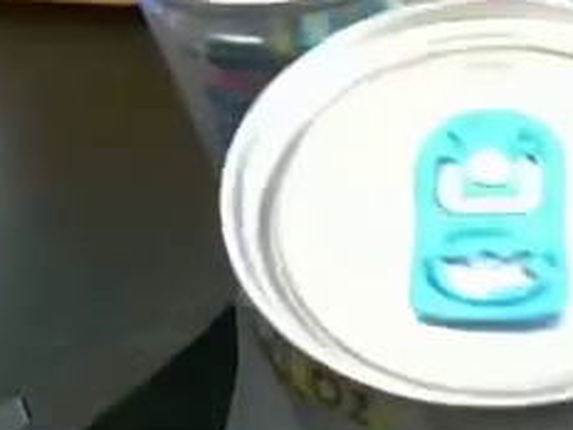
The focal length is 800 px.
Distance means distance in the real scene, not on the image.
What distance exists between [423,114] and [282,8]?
0.083 ft

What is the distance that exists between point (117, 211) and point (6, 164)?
5.2 centimetres

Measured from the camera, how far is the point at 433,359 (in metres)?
0.07

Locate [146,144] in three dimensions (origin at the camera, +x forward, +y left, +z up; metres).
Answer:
(0.289, 0.047, 0.025)

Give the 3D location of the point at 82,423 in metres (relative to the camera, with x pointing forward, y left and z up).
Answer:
(0.073, 0.017, -0.018)

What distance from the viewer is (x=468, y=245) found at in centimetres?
7.4

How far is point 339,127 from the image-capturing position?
85 mm

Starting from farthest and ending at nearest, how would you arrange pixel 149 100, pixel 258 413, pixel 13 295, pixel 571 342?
pixel 149 100 > pixel 13 295 > pixel 258 413 > pixel 571 342

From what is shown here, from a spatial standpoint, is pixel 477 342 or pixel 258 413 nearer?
pixel 477 342

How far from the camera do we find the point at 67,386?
83mm

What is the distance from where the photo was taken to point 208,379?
0.322ft

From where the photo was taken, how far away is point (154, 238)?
260 millimetres

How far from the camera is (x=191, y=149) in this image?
28.2cm

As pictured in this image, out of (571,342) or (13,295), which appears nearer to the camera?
(571,342)

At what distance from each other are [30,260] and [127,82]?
8.2 centimetres

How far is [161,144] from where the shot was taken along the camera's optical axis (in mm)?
287

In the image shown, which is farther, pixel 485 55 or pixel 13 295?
pixel 13 295

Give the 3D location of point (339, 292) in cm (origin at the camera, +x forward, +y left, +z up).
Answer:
(7.5, -0.5, -0.7)

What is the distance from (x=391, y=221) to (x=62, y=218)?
21.2 centimetres

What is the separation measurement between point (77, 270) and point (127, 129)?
0.06 m

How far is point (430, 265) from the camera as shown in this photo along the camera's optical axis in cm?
7.4

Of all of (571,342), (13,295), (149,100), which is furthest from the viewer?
(149,100)

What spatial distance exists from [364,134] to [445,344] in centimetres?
2.5
